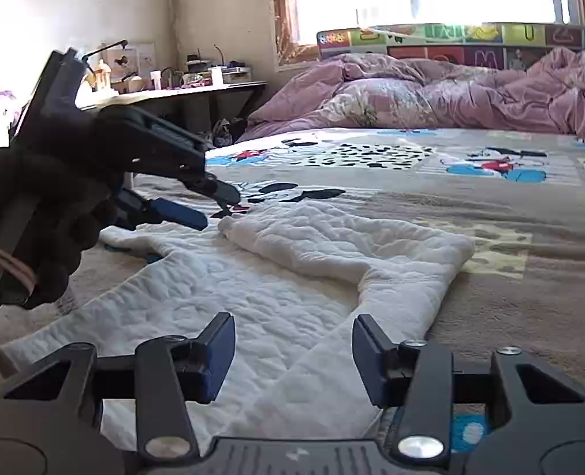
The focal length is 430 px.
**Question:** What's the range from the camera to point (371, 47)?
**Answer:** 174.0 centimetres from the camera.

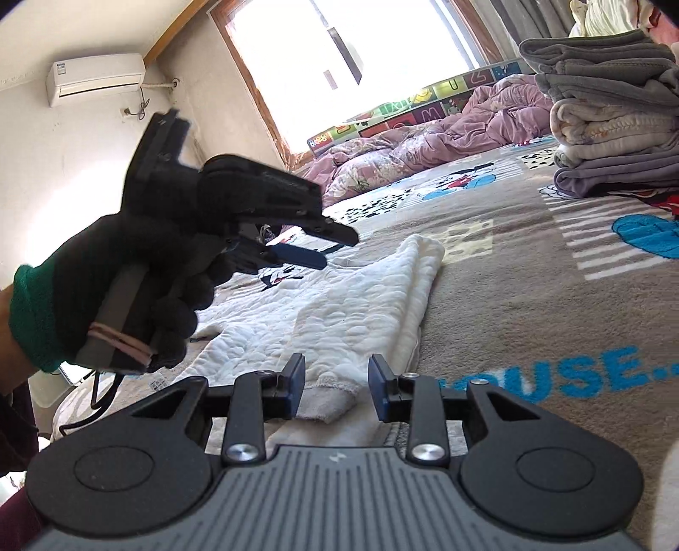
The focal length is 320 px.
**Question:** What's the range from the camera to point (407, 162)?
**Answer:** 133.3 centimetres from the camera.

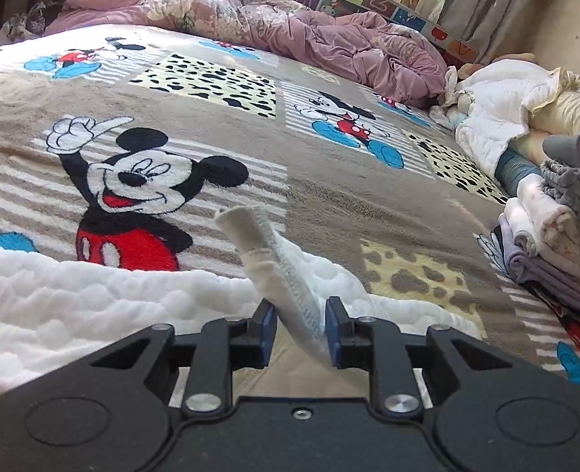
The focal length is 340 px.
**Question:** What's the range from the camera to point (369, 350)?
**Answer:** 9.1 centimetres from the camera.

